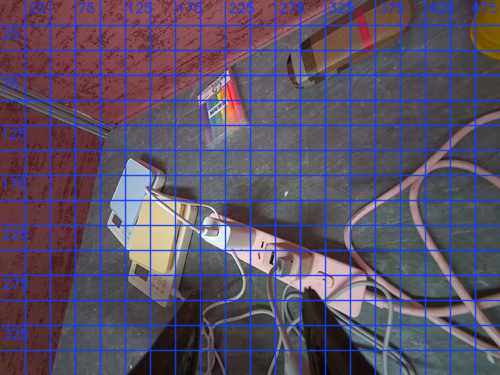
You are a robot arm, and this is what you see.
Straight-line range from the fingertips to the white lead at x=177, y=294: 31.2 cm.
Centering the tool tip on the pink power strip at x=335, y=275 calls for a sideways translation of 9.2 cm to the right.
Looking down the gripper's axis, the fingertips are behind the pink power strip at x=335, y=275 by 9.9 cm.
